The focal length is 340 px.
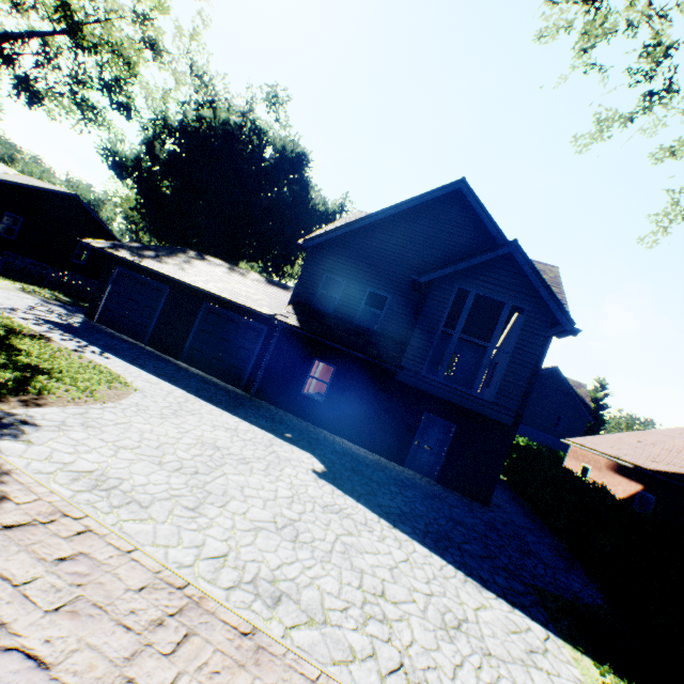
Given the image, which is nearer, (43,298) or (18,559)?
(18,559)

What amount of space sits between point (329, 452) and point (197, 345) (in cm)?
846

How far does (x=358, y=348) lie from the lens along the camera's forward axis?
1277 cm

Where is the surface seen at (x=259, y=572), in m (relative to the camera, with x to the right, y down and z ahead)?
(-1.10, 3.05, 4.53)

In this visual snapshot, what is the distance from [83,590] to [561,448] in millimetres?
46160

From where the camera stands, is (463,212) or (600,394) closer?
(463,212)

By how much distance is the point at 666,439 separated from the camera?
52.4 feet

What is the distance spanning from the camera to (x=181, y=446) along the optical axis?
23.9 feet

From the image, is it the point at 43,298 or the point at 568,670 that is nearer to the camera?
the point at 568,670

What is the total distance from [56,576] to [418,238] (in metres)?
13.8

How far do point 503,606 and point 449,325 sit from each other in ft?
58.7

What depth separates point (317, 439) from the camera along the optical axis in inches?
474

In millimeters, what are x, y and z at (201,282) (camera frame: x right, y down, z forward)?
(-6238, -2633, 15180)

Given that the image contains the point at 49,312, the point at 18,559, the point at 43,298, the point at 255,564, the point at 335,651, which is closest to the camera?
the point at 18,559

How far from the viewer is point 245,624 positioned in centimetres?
367

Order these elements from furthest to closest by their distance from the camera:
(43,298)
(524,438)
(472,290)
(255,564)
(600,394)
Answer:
1. (600,394)
2. (524,438)
3. (43,298)
4. (472,290)
5. (255,564)

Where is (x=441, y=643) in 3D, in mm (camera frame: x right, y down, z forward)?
(1337, 4038, 4574)

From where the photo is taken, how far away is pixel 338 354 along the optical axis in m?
14.1

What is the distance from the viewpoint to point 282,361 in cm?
1462

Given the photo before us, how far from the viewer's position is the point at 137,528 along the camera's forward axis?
4434mm

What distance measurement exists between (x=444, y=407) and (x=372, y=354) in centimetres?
344

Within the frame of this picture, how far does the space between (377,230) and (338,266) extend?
2249mm

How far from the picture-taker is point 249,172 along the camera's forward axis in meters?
38.5
